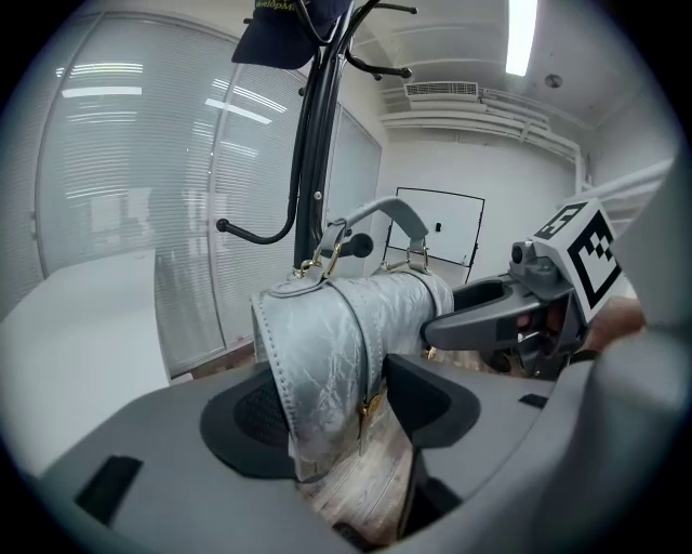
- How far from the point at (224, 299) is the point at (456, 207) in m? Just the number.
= 2.61
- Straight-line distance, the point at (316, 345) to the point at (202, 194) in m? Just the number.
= 1.15
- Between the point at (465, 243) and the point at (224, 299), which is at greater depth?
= point at (465, 243)
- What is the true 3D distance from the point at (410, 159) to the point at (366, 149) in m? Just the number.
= 0.75
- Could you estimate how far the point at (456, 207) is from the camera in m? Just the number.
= 1.72
